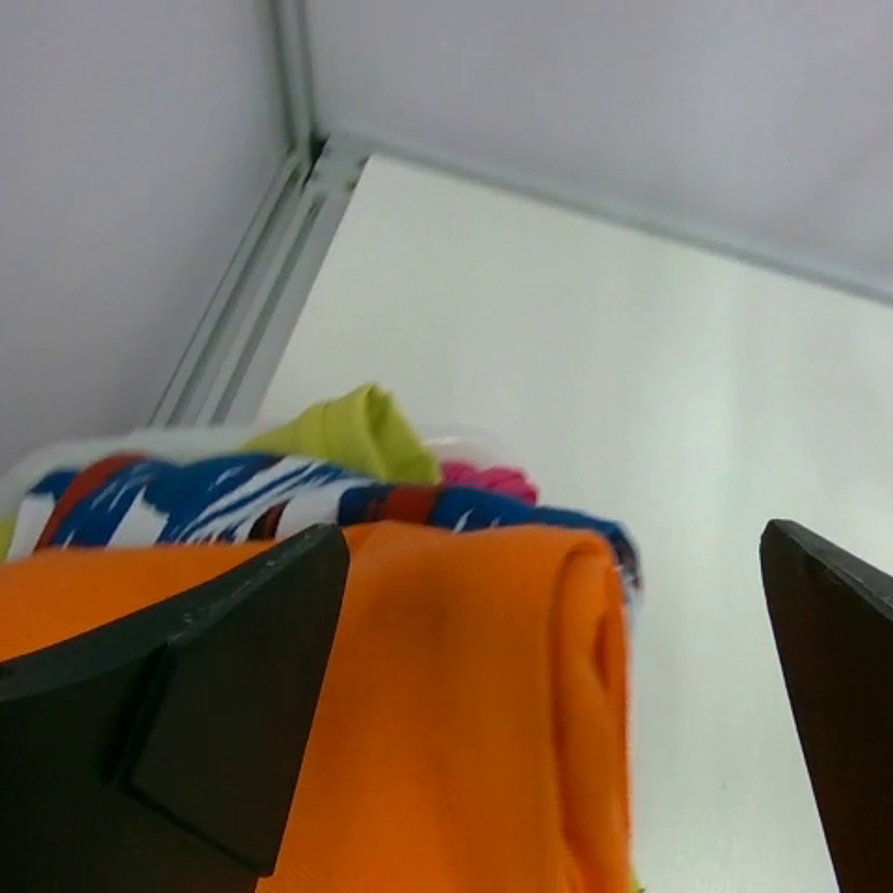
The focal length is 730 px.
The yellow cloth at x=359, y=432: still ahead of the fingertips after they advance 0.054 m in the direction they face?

yes

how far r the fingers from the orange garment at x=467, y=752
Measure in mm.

approx. 66 mm

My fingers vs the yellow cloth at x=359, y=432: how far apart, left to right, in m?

left by 0.084 m

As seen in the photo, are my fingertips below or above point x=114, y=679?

above

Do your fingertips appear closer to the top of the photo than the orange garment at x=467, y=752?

yes

